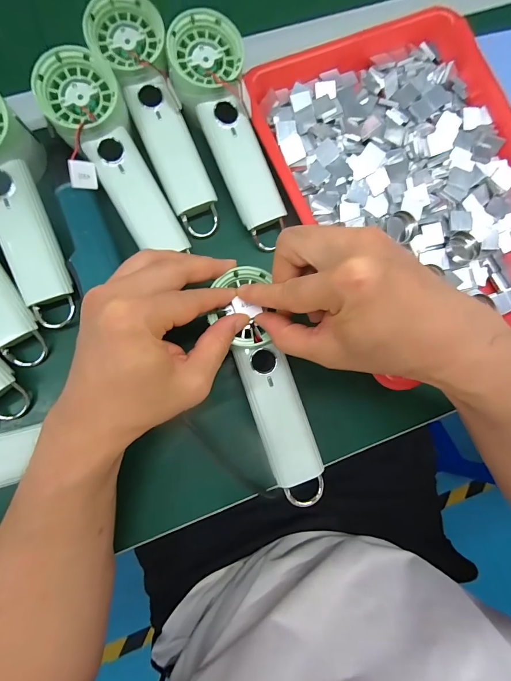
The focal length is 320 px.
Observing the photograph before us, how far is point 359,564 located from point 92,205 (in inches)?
16.44

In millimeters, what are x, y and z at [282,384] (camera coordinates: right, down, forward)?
(22, 36, 260)

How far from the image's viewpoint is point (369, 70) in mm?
332

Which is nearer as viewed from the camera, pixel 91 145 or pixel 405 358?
pixel 405 358

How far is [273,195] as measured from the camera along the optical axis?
298mm

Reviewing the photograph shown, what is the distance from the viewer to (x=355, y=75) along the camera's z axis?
336 mm

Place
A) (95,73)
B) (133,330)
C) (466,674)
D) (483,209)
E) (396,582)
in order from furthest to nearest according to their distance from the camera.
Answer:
(483,209) > (396,582) > (95,73) > (466,674) > (133,330)

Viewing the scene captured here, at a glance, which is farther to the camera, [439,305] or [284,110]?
[284,110]

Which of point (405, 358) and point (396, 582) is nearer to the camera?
point (405, 358)

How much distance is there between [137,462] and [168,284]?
168 millimetres

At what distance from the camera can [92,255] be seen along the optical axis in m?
0.275

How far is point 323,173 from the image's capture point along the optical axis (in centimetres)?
30.4

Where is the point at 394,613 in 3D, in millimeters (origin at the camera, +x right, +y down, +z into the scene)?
(116, 229, 269)

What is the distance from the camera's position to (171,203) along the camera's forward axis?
29.3 centimetres

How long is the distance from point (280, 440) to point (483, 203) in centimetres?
31.3

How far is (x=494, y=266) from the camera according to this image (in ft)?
1.055

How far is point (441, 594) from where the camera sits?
27.3 centimetres

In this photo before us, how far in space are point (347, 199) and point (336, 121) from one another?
0.080m

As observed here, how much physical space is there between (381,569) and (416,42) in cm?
53.5

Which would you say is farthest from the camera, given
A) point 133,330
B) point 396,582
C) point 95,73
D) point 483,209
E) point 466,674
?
point 483,209

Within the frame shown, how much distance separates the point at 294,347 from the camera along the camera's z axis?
0.219 meters

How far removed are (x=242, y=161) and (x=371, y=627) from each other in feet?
1.345

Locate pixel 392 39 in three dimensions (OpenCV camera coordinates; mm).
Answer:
(142, -311, 334)
